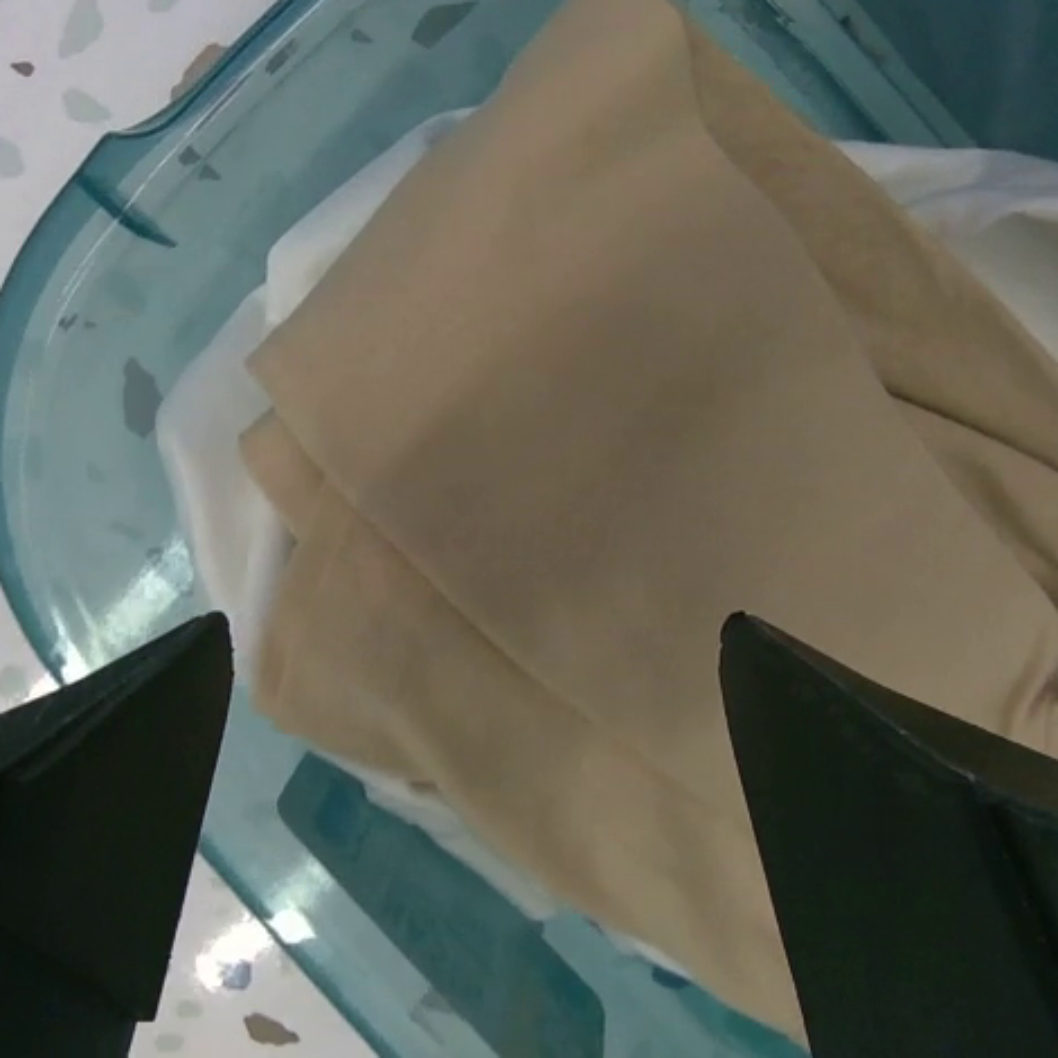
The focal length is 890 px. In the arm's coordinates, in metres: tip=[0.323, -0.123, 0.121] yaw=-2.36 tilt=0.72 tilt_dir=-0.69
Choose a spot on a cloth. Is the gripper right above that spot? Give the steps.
Cloth: at (635, 381)
Where the gripper would land: (490, 589)
Gap right in the picture ~ 0.029 m
Gap up in the picture ~ 0.043 m
Picture right, in the arm's axes = (cos(yaw), sin(yaw)) = (cos(-2.36), sin(-2.36)) = (-0.710, -0.704)
Picture up, in the arm's axes = (-sin(yaw), cos(yaw)) = (0.704, -0.710)
Move = gap right * picture right + gap up * picture up = 0.029 * (-0.710, -0.704) + 0.043 * (0.704, -0.710) = (0.010, -0.051) m
Target = tip + move = (0.323, -0.123) + (0.010, -0.051) = (0.333, -0.174) m
Length of the move = sqrt(0.010**2 + (-0.051)**2) = 0.052 m
Lined up (within 0.02 m)? 0.052 >= 0.02, so no
